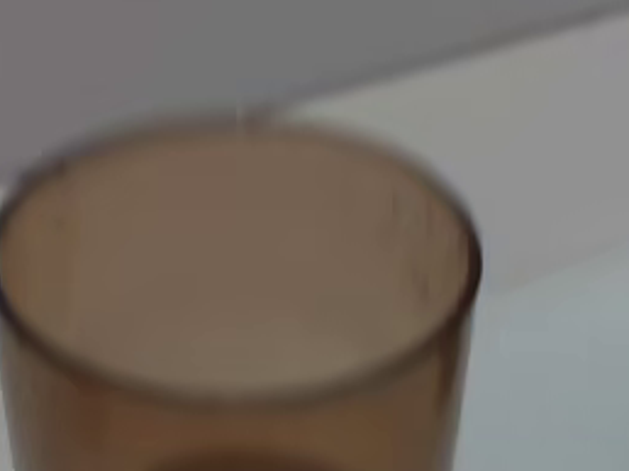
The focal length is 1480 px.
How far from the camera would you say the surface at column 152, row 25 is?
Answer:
Depth: 40.9 cm.
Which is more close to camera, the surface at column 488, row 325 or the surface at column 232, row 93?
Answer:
The surface at column 488, row 325 is nearer the lens.
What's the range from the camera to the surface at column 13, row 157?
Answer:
40.6 cm.
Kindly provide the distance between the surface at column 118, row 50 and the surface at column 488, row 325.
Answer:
12.7 cm
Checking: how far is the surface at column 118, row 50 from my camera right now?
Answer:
Close to 40.7 cm.
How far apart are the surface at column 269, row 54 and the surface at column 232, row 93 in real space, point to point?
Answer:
Somewhere around 1.6 cm.
